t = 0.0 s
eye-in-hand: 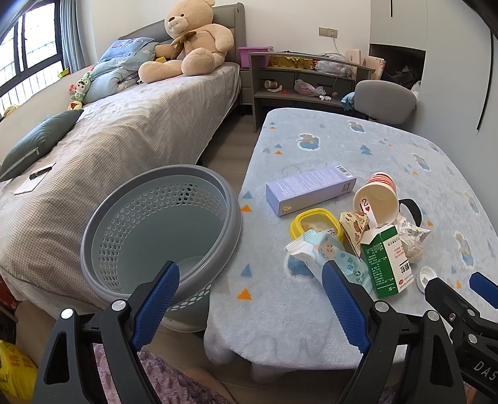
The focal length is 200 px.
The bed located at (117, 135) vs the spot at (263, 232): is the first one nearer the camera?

no

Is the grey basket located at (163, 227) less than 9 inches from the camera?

no

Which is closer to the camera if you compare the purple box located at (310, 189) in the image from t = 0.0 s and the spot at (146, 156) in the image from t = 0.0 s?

the purple box located at (310, 189) in the image from t = 0.0 s

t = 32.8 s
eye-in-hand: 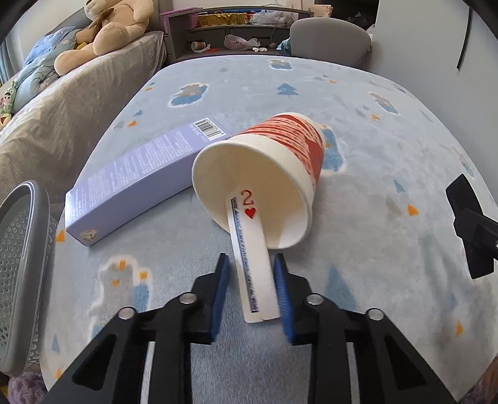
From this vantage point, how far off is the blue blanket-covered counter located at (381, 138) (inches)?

8.4 inches

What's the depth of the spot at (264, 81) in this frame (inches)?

11.6 inches

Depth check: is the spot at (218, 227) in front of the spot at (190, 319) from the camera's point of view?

no

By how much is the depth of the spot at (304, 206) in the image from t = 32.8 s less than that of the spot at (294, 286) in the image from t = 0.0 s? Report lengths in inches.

4.9 inches

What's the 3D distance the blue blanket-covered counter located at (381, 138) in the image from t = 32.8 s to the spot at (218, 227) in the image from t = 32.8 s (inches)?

9.1 inches

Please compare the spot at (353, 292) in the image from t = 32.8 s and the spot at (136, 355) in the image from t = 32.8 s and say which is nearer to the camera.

the spot at (136, 355) in the image from t = 32.8 s

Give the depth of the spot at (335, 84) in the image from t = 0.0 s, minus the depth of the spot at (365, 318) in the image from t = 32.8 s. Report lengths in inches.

49.2 inches

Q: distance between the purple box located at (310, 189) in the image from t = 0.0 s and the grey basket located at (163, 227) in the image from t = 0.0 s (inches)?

12.5 inches

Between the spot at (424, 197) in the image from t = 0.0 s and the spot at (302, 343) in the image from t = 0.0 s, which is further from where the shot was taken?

the spot at (424, 197) in the image from t = 0.0 s

